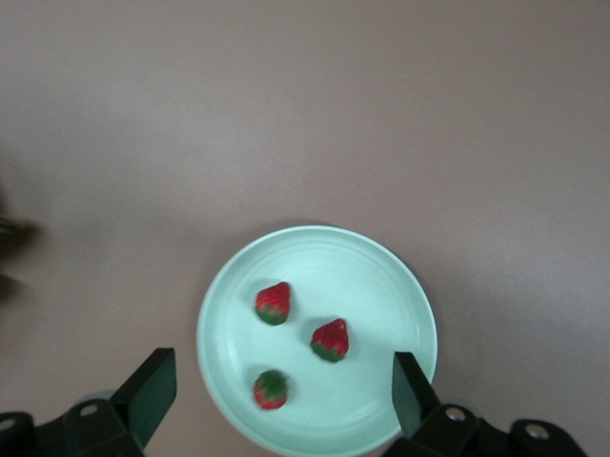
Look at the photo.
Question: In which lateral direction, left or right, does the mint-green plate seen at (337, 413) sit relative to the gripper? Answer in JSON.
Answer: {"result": "right"}

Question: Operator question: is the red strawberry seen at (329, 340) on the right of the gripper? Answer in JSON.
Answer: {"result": true}

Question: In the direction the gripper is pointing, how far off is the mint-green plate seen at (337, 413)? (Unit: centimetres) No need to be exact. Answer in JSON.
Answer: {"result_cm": 15}

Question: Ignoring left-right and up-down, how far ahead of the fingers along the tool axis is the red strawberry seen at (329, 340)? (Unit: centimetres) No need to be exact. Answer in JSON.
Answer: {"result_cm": 13}

